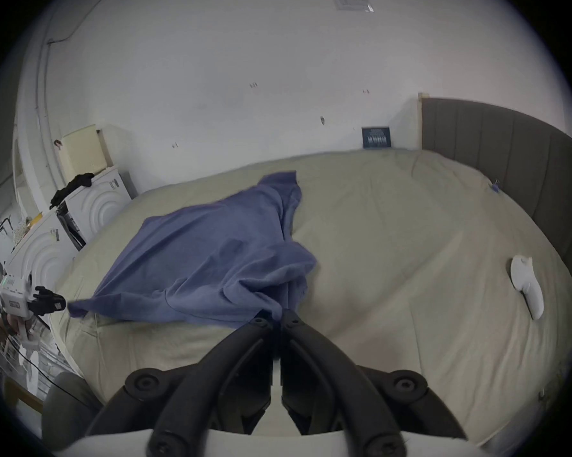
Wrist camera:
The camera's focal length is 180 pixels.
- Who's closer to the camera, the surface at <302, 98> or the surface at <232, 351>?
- The surface at <232, 351>
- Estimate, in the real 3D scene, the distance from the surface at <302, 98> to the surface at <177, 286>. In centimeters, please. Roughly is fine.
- 102 centimeters
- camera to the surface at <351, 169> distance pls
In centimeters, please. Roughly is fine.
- 62 centimeters
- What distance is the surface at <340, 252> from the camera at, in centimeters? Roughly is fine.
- 31 centimeters
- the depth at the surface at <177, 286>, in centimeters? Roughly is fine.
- 27 centimeters
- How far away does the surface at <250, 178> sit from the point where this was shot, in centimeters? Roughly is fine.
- 76 centimeters
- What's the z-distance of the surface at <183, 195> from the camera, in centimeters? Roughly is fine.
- 79 centimeters
